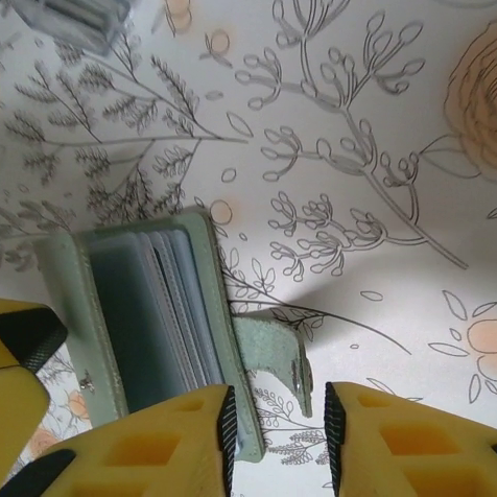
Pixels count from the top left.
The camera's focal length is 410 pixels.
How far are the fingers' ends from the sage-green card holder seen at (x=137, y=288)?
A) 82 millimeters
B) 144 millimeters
A) 82 millimeters

